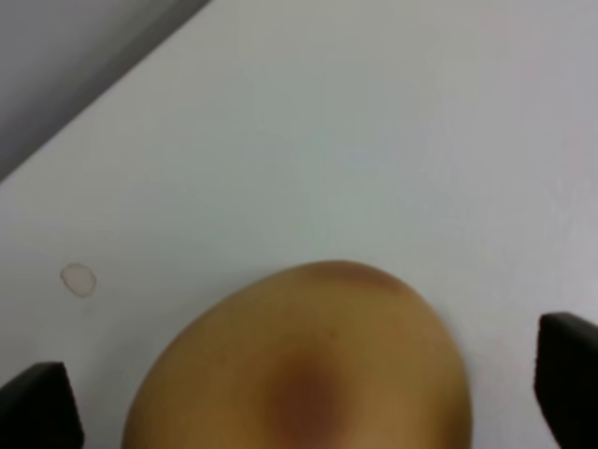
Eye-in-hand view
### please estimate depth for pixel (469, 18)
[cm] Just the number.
14.4

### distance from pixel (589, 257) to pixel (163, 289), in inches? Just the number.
3.8

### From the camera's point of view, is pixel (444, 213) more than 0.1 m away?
Yes.

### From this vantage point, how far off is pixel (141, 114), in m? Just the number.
0.142

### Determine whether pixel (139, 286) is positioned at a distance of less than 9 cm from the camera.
No.

